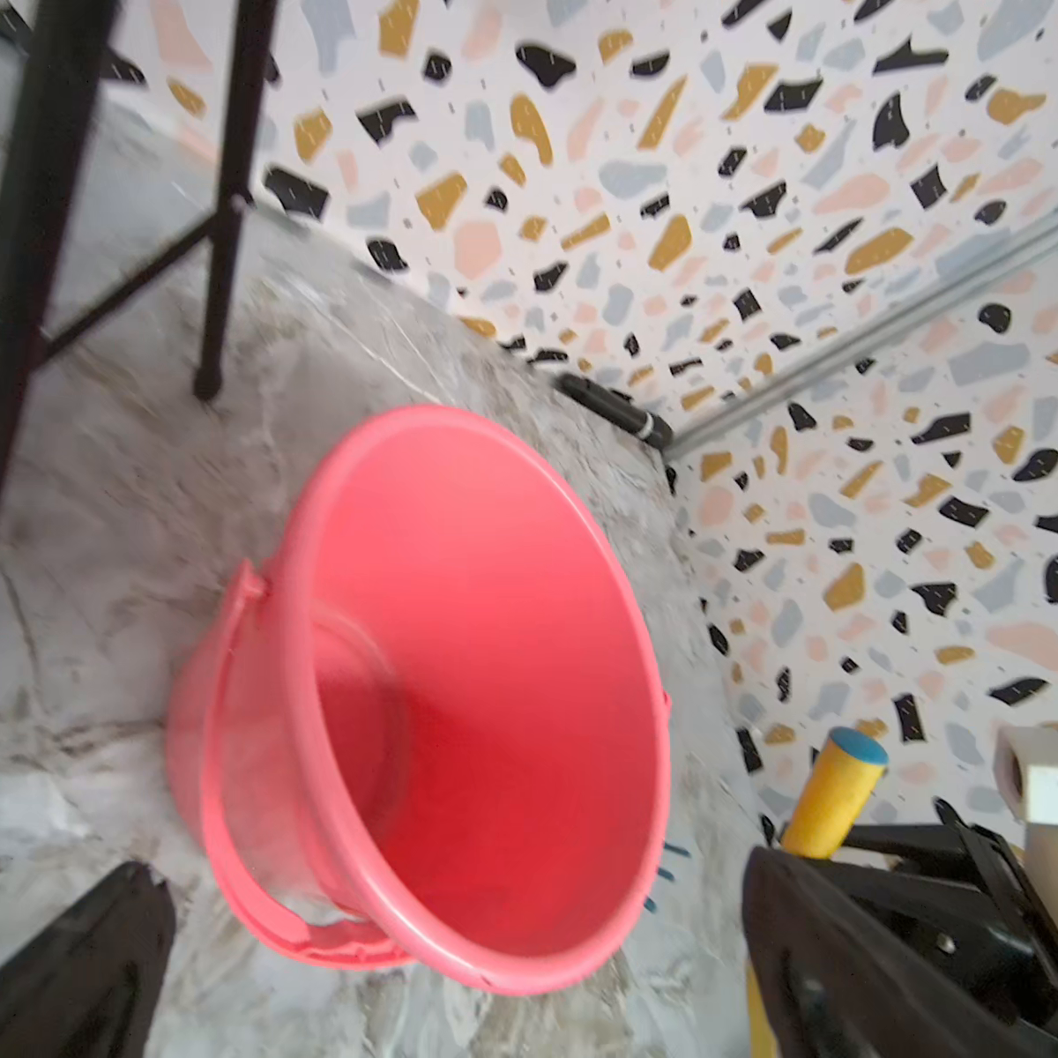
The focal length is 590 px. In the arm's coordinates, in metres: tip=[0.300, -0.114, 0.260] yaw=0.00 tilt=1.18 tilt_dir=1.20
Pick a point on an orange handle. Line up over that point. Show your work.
Orange handle: at (258, 909)
Spot straight below the gripper: (75, 929)
Offset right in the image ≈ 0.034 m
Offset up in the image ≈ 0.004 m
Image right, in the arm's axes = (cos(yaw), sin(yaw)) = (cos(0.00), sin(0.00)) = (1.000, 0.000)
Image up, in the arm's axes = (-sin(yaw), cos(yaw)) = (0.000, 1.000)
Move = offset right · image right + offset up · image up = 0.034 · (1.000, 0.000) + 0.004 · (0.000, 1.000) = (0.034, 0.004) m
New position = tip + move = (0.300, -0.114) + (0.034, 0.004) = (0.334, -0.110) m
Distance to move = √(0.034² + 0.004²) = 0.034 m
Lined up before moving (within 0.02 m)? 0.034 ≥ 0.02, so no
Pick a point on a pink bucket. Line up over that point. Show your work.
Pink bucket: at (417, 714)
Spot straight below the gripper: (75, 929)
Offset right in the image ≈ 0.161 m
Offset up in the image ≈ 0.116 m
Image right, in the arm's axes = (cos(yaw), sin(yaw)) = (cos(0.00), sin(0.00)) = (1.000, 0.000)
Image up, in the arm's axes = (-sin(yaw), cos(yaw)) = (0.000, 1.000)
Move = offset right · image right + offset up · image up = 0.161 · (1.000, 0.000) + 0.116 · (0.000, 1.000) = (0.161, 0.116) m
New position = tip + move = (0.300, -0.114) + (0.161, 0.116) = (0.461, 0.002) m
Distance to move = √(0.161² + 0.116²) = 0.198 m
Lined up before moving (within 0.02 m)? 0.198 ≥ 0.02, so no
